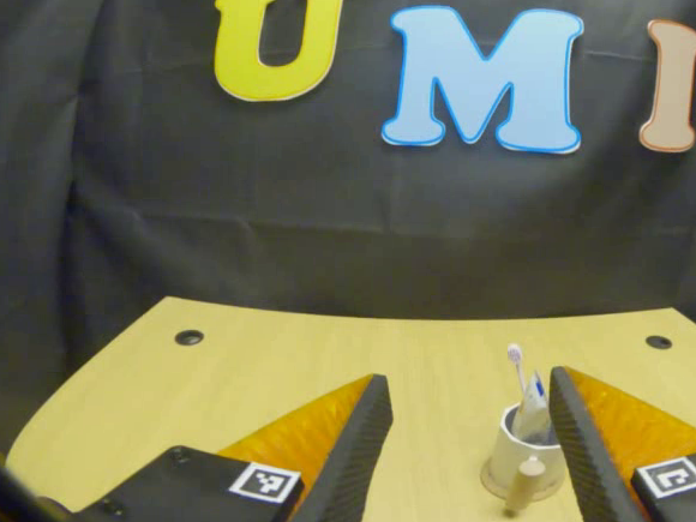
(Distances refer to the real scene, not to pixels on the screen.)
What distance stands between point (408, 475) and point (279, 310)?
0.521 m

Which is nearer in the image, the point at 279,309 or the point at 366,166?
the point at 366,166

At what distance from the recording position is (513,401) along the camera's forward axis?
0.515m

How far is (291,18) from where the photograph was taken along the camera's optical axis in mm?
635

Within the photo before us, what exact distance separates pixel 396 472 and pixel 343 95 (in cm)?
69.8

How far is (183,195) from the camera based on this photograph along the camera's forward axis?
807 millimetres

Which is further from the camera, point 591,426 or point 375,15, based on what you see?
point 375,15

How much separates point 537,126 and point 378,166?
31.4cm

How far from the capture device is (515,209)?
0.680 meters

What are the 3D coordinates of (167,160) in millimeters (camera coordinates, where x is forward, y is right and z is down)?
(786, -430, -234)

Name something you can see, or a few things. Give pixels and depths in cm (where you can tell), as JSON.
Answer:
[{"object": "slim toothbrush", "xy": [516, 360]}, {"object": "flat toothpaste", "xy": [535, 413]}, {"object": "flat round coaster", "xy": [495, 487], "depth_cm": 35.7}]

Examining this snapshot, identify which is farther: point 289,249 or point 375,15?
point 289,249

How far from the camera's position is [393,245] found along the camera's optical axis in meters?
0.752

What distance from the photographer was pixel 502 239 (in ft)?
2.316

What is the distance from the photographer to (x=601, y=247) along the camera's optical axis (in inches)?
26.22

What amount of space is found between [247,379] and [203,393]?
83 millimetres

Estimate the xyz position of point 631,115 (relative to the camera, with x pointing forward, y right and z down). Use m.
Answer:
(0.544, 0.537, -0.322)

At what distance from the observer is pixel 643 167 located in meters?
0.570
